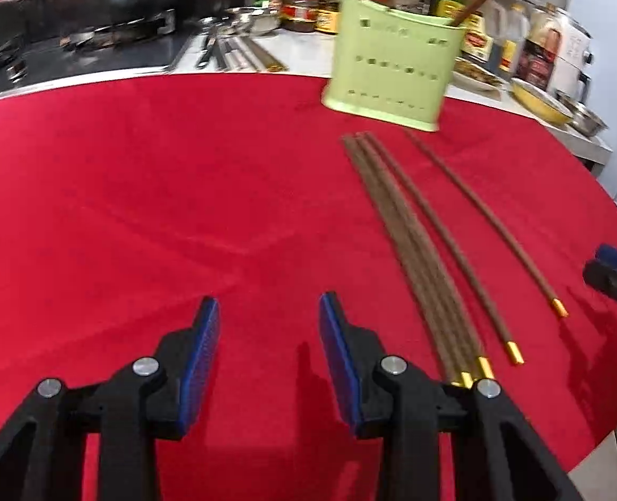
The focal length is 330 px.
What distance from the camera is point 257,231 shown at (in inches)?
8.13

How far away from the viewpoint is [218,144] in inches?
10.46

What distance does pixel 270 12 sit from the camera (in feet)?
1.890

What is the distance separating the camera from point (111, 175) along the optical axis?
21.9 cm

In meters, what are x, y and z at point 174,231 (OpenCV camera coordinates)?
(-0.085, -0.012, 0.195)

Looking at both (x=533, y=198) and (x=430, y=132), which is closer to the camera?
(x=533, y=198)

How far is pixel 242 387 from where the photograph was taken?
14.2cm

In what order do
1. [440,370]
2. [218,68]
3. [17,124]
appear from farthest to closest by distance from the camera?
[218,68], [17,124], [440,370]

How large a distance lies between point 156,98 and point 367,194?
0.261 meters

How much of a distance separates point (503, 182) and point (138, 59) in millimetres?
537

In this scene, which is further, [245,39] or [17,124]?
[245,39]

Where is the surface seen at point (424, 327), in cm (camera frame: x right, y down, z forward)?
(6.8, 4.5, 17.9)

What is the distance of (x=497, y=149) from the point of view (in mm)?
362

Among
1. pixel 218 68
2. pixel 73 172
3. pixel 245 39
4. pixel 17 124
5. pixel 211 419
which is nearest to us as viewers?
pixel 211 419

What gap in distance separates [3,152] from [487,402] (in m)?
0.415

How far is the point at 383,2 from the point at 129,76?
62.8 cm

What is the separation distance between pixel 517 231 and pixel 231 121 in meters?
0.293

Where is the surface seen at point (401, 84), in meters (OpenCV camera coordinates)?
(0.108, -0.179, 0.317)

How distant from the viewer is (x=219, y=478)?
0.111 meters

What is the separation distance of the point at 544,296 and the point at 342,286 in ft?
0.565

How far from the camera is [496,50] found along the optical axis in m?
0.686

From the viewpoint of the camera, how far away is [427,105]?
0.332m

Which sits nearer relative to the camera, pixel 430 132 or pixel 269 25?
pixel 430 132
